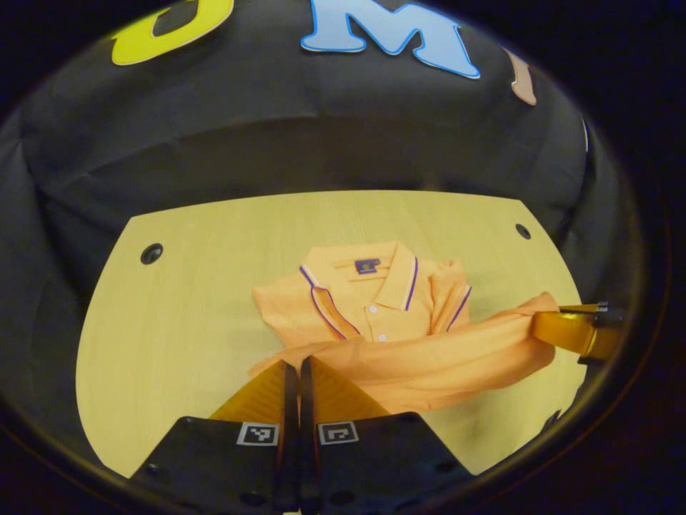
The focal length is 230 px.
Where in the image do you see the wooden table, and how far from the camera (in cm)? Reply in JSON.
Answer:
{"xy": [183, 315], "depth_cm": 28.4}

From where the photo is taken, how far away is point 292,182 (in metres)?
0.46

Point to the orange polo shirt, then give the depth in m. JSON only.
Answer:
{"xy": [369, 300], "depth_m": 0.324}

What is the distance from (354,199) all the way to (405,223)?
13.1 cm

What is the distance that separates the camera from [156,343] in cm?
24.3

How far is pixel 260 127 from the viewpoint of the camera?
348 mm

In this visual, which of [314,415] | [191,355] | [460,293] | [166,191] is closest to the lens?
[314,415]

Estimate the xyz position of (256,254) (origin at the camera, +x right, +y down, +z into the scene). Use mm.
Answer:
(-149, -7, 377)

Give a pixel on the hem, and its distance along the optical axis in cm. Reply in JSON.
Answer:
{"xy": [411, 361], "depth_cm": 16.0}

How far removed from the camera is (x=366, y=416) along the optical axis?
76 millimetres

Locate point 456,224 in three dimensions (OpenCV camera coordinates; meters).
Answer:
(0.250, -0.079, 0.451)

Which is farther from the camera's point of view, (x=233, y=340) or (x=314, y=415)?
(x=233, y=340)

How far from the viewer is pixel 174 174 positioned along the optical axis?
37.7 centimetres

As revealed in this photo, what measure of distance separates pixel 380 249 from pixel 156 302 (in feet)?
1.33

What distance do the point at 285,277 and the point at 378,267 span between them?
14.8 cm

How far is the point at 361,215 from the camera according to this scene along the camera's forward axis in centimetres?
45.7

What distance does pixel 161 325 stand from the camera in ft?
0.87

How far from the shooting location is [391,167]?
1.567 ft

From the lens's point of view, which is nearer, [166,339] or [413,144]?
[166,339]

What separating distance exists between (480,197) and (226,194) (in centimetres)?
68.3
